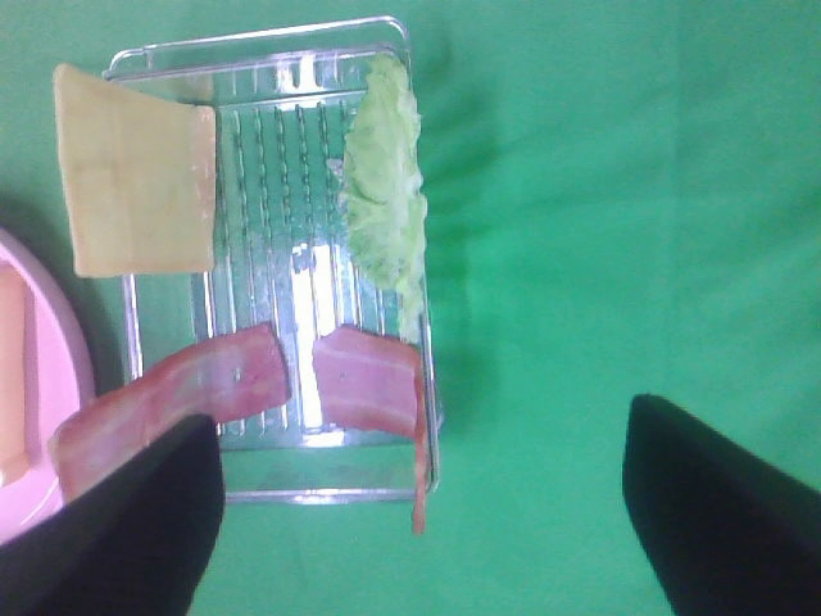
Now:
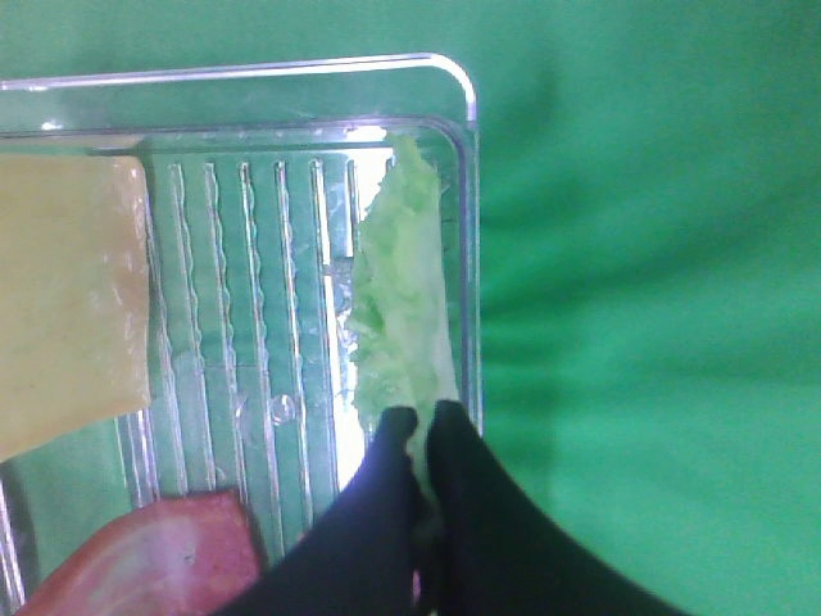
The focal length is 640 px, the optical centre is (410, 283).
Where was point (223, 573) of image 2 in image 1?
[263, 379]
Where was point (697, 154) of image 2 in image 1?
[532, 81]
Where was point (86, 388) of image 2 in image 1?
[180, 242]
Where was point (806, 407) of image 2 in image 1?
[609, 219]
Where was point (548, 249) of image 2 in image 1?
[458, 143]
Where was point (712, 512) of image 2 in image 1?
[567, 293]
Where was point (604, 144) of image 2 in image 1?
[483, 79]
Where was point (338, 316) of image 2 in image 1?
[335, 196]
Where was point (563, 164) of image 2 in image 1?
[462, 93]
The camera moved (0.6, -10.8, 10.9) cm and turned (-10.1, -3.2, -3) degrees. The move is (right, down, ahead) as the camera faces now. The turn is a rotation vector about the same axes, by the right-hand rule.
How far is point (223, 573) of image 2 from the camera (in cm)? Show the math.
In image 1: (263, 379)
Lens distortion: small
With the camera's turn undone = (263, 379) rotated by (10.1, 3.2, 3) degrees = (300, 258)
Shift in y = 258 - 573 = -315 px
Pixels from centre = 258 - 283 = -25 px
Depth = (focal length · move down - pixels from centre · move ahead) / shift = (640 · (-10.8) - (-25) · 10.9) / (-315) = (-6912 - (-272.5)) / (-315) = -6639.5 / (-315) = 21.1 cm
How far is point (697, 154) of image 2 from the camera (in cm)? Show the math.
In image 1: (532, 81)
Lens distortion: small
With the camera's turn undone = (532, 81) rotated by (10.1, 3.2, 3) degrees = (595, -47)
Shift in y = -47 - 154 = -201 px
Pixels from centre = -47 - 283 = -330 px
Depth = (focal length · move down - pixels from centre · move ahead) / shift = (640 · (-10.8) - (-330) · 10.9) / (-201) = (-6912 - (-3597)) / (-201) = -3315 / (-201) = 16.5 cm
